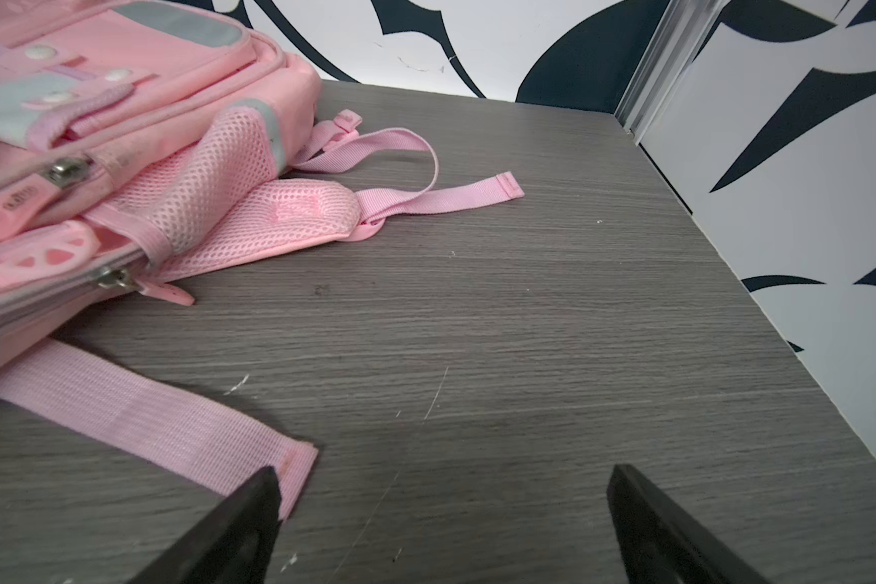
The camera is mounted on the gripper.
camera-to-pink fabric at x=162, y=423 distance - 141 mm
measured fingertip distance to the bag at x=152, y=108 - 239 mm
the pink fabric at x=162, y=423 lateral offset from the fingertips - left by 118 mm
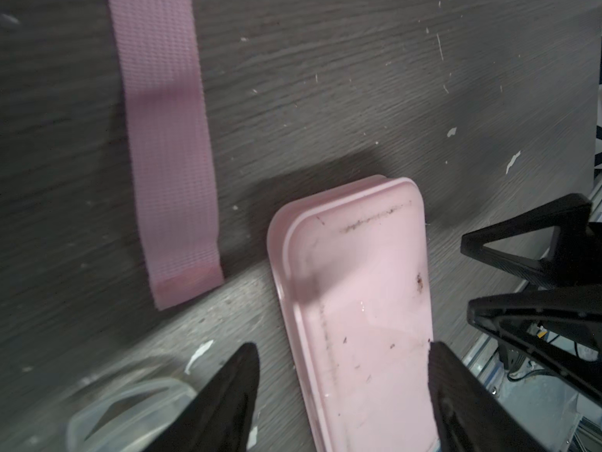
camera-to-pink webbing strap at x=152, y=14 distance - 93 mm
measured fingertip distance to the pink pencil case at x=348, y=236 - 48 mm
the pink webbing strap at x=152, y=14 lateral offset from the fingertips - left by 66 mm
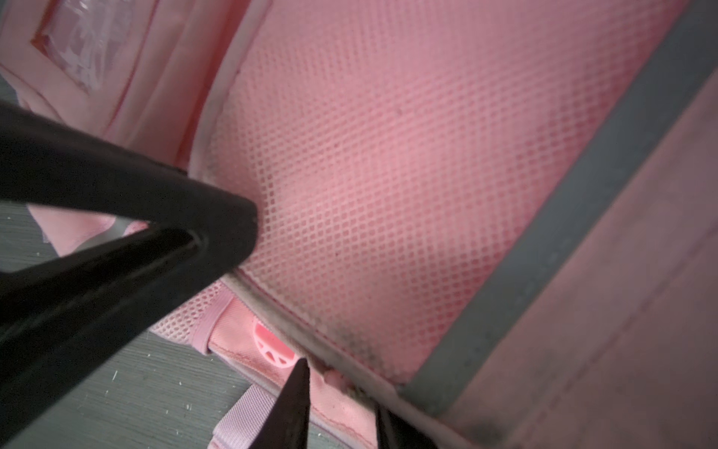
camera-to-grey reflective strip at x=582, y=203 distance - 52 mm
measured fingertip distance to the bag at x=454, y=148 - 81 mm
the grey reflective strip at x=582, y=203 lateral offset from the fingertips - right by 50 mm
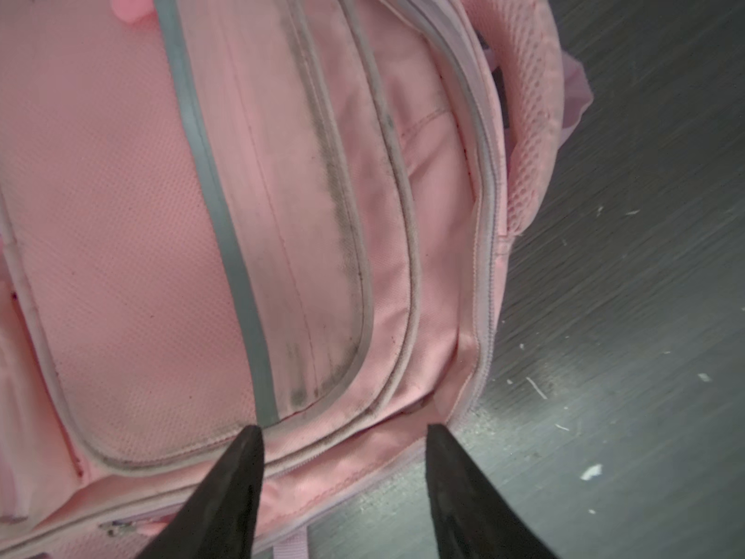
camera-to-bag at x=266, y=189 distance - 128 mm
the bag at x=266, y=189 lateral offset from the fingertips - left by 28 mm
